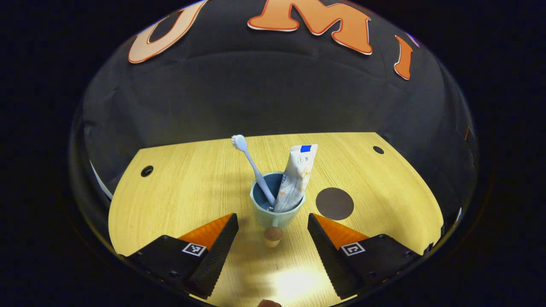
(1) Need the farther of the cup located at x=275, y=216 and the desk located at x=183, y=192 from the camera. Tell me briefly.
Solution: I think the desk.
(2) The desk located at x=183, y=192 is how far from the cup located at x=275, y=216, in inches? Roughly is fine. Tell me briefly.
Solution: It comes to 11 inches.
(3) How far away does the coaster located at x=335, y=204 sit from the point where this was shot, in inches? Roughly is fine. Tell me briefly.
Solution: It's roughly 11 inches from the lens.
(4) which of pixel x=345, y=220 and pixel x=228, y=133 does the camera see from farther away
Tell me briefly.
Solution: It would be pixel x=228, y=133.
(5) Find the depth of pixel x=325, y=148. (Unit: inches) Roughly is fine. Tell me briefly.
Solution: That's 18 inches.
(6) What distance separates pixel x=191, y=116 from the camera, in inches? Roughly is fine. Tell me briefly.
Solution: Roughly 14 inches.
